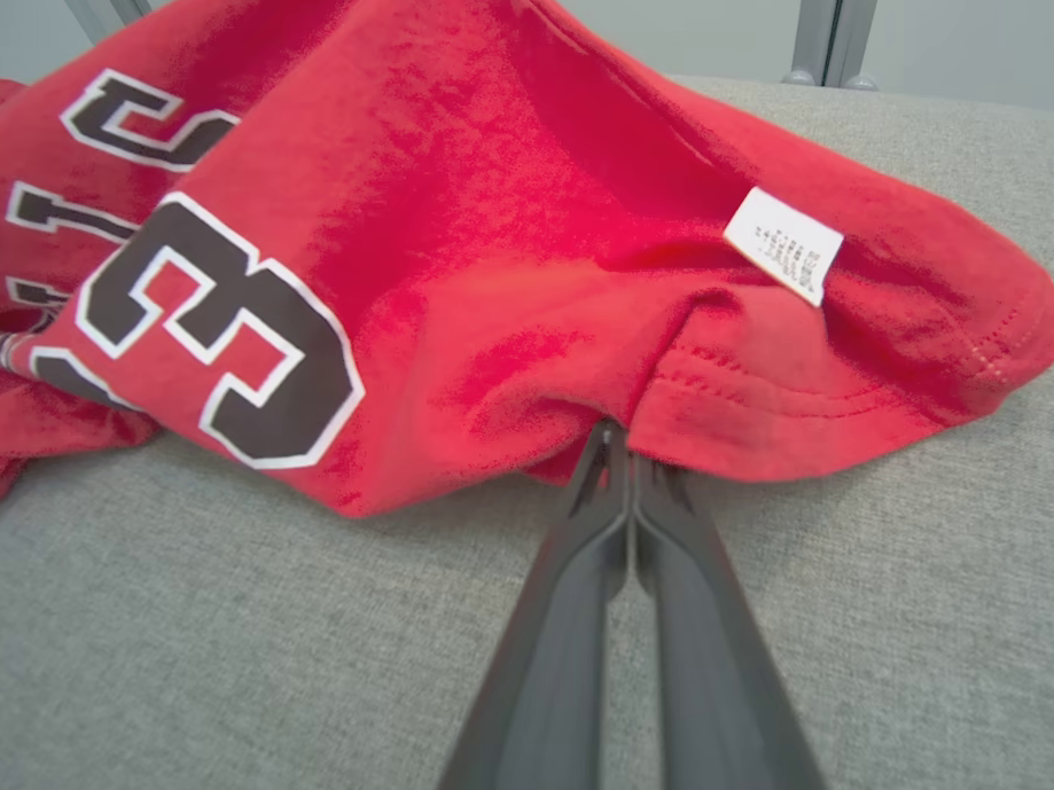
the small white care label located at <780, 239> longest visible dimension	2.6 centimeters.
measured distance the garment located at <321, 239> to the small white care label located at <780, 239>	11.8 centimeters.
